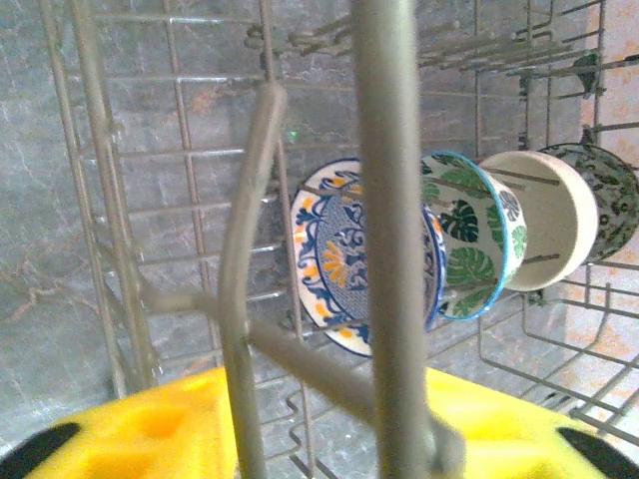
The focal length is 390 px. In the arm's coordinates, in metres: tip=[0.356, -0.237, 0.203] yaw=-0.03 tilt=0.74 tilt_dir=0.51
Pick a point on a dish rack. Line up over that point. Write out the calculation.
Dish rack: pixel (163, 157)
Going straight down, the gripper lands at: (140, 277)
Offset right in the image ≈ 0.019 m
Offset up in the image ≈ 0.074 m
Image right, in the arm's axes = (cos(yaw), sin(yaw)) = (cos(-0.03), sin(-0.03)) = (1.000, -0.030)
Image up, in the arm's axes = (-sin(yaw), cos(yaw)) = (0.030, 1.000)
Move = offset right × image right + offset up × image up = 0.019 × (1.000, -0.030) + 0.074 × (0.030, 1.000) = (0.021, 0.073) m
Target = tip + move = (0.356, -0.237) + (0.021, 0.073) = (0.377, -0.164) m
Distance to move = √(0.021² + 0.073²) = 0.076 m
Lined up already (within 0.02 m)? 0.076 ≥ 0.02, so no
